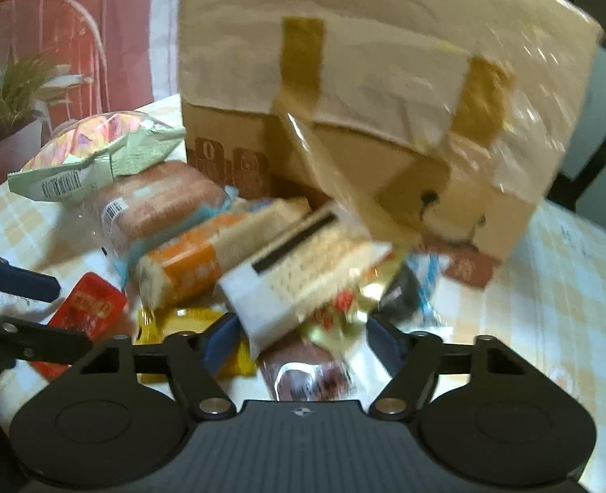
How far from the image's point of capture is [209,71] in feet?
0.627

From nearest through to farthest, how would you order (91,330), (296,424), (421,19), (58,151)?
(296,424), (421,19), (91,330), (58,151)

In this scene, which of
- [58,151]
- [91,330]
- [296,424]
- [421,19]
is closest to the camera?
[296,424]

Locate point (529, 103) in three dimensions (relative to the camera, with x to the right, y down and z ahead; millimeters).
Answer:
(122, -77, 114)

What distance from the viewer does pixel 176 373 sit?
6.8cm

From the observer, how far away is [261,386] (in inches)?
5.72

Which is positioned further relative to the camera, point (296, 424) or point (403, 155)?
point (403, 155)

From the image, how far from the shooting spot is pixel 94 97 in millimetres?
407

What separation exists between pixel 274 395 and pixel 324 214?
11.0 centimetres

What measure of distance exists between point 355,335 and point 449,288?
0.091 m

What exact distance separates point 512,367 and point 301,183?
18.5 cm

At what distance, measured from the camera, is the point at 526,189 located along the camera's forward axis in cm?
14.2

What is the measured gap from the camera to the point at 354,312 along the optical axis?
163 millimetres

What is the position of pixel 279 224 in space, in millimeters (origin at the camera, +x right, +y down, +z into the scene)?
(-16, -15, 201)

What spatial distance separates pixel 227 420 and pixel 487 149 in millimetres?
175

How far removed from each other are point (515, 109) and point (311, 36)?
0.408ft

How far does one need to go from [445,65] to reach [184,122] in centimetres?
21.4

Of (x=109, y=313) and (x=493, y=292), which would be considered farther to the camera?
(x=493, y=292)

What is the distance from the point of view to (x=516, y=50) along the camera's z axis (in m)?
0.100

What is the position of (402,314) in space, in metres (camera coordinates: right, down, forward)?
(0.058, 0.040, 0.166)

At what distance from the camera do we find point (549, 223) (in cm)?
29.9

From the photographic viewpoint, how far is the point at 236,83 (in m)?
0.189
